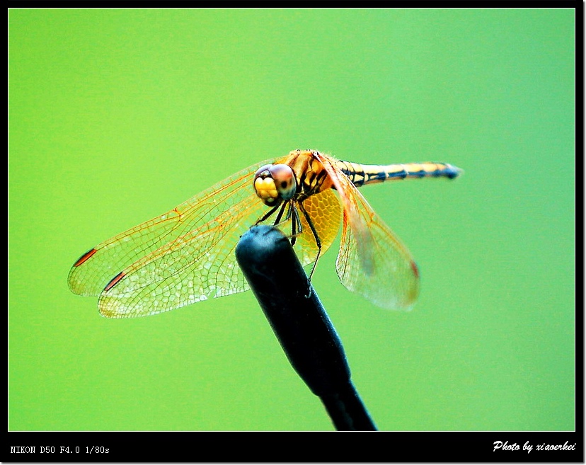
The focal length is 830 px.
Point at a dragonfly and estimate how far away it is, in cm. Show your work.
Position in the image: (246, 203)
Opposite edges: (68, 277), (461, 172)
Apparent size = sqrt((461 - 68)^2 + (277 - 172)^2) = 407 px
Physical size: about 4.9 cm
Depth = focal length * physical size / apparent size = 830 * 4.9 / 407 = 10.0 cm
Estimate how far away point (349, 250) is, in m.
0.093
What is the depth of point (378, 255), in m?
0.091
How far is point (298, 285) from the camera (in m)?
0.068
